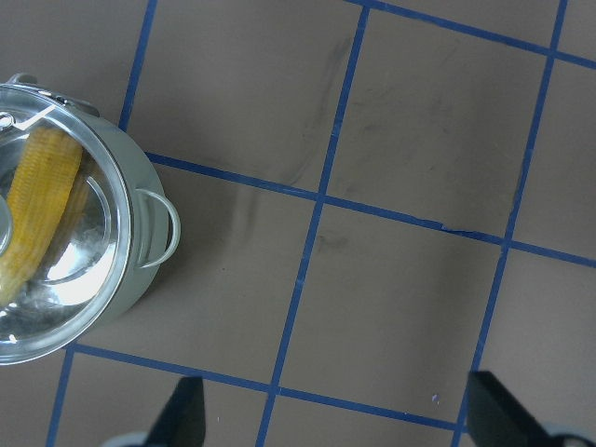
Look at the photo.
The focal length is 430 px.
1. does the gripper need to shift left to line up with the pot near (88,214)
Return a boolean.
true
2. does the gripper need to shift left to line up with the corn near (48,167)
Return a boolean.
true
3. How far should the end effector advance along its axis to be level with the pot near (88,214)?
about 0.280 m
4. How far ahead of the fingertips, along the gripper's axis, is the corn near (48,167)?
about 0.255 m
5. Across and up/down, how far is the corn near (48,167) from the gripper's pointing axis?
left by 0.250 m, up by 0.088 m
